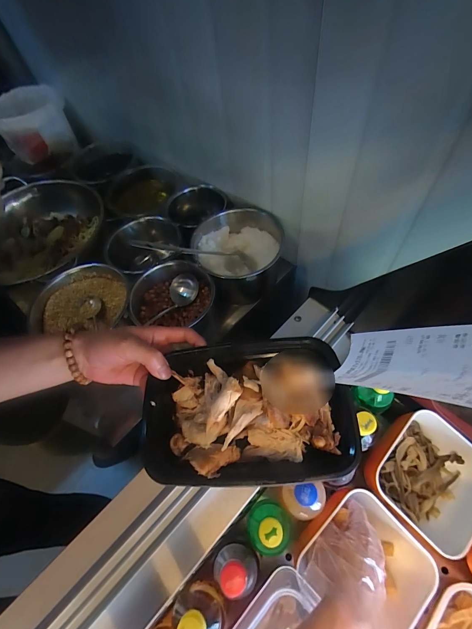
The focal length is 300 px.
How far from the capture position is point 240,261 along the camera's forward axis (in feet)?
2.152

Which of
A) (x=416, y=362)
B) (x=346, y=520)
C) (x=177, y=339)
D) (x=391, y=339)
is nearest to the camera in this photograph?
(x=416, y=362)

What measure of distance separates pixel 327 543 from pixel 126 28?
89.8 centimetres

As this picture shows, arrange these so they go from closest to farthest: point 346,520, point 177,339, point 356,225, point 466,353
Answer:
point 466,353
point 177,339
point 346,520
point 356,225

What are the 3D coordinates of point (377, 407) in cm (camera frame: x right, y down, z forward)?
(22.5, 14.8, 47.1)

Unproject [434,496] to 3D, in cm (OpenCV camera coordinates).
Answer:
(31.3, 28.6, 46.7)

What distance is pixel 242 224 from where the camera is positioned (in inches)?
25.96

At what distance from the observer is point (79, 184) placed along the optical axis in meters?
0.769

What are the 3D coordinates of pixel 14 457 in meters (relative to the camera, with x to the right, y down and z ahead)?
(-0.571, 0.369, 0.781)

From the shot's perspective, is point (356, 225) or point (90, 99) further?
point (90, 99)

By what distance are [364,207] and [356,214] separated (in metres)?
0.018

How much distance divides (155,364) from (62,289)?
14.64 inches

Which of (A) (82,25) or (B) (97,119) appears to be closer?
(A) (82,25)

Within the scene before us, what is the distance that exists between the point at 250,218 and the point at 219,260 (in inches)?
4.83

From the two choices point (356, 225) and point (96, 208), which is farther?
point (96, 208)

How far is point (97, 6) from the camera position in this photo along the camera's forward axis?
0.582 meters

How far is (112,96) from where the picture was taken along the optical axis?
0.729m

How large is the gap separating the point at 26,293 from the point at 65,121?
577mm

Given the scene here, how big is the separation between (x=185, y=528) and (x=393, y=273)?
59.6 cm

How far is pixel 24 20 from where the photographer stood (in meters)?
0.780

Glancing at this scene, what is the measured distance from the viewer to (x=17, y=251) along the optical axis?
2.412 ft

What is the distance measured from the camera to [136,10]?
504 millimetres

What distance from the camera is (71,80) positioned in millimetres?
813
